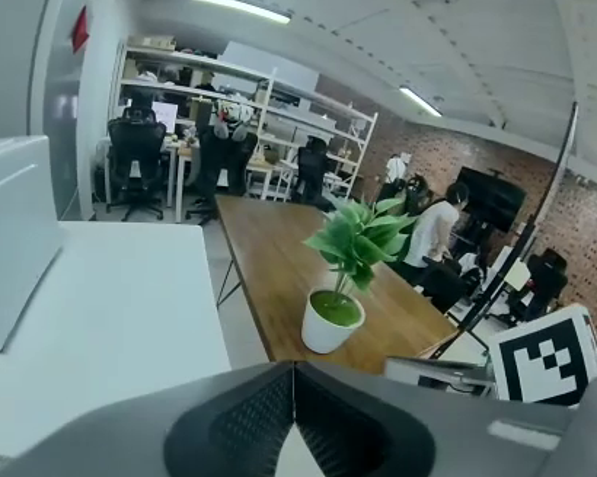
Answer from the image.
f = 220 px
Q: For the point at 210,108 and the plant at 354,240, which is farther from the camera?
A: point at 210,108
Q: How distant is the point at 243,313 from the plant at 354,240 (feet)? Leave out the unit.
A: 4.1
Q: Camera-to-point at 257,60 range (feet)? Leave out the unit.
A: 10.5
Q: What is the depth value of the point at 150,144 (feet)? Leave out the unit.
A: 5.4
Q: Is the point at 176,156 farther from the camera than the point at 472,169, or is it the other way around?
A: point at 472,169
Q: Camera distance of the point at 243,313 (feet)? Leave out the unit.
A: 4.5
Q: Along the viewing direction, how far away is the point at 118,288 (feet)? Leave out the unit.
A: 1.1
